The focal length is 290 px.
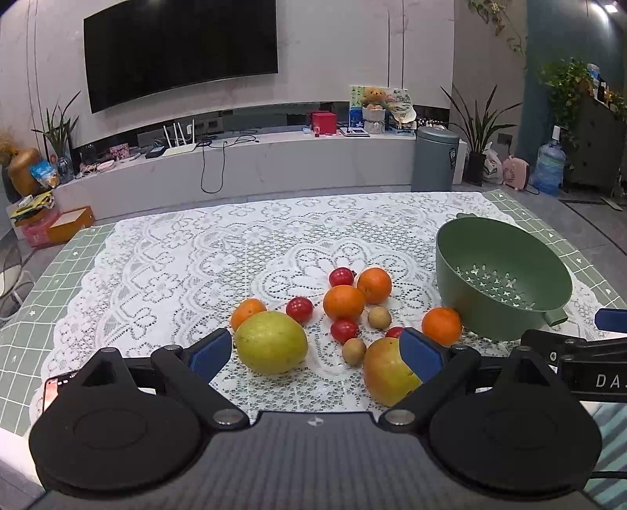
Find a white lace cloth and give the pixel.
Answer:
[196, 251]

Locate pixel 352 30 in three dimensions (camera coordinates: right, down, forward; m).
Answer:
(0.226, -1.396, 1.342)

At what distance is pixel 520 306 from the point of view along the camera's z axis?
1.115 feet

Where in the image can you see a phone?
(55, 387)

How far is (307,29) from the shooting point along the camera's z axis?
131.1 centimetres

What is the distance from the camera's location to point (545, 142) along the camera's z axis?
1.88 m

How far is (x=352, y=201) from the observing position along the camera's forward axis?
0.60 meters

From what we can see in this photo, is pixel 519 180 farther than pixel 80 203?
Yes

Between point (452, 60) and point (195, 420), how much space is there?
2236 millimetres

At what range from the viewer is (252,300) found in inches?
12.61

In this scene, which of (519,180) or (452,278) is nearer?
(452,278)

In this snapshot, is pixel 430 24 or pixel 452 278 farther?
pixel 430 24

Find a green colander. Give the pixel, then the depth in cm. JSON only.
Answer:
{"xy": [506, 275], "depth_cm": 38.2}

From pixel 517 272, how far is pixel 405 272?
18.0 cm

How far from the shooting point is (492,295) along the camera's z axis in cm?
36.5

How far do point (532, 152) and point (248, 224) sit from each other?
8.664ft

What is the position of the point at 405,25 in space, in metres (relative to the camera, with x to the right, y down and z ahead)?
(0.577, -1.504, 1.336)

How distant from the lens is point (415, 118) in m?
1.71

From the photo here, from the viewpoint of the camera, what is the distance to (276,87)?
1516 millimetres

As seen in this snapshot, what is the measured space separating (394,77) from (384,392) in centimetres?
191.0
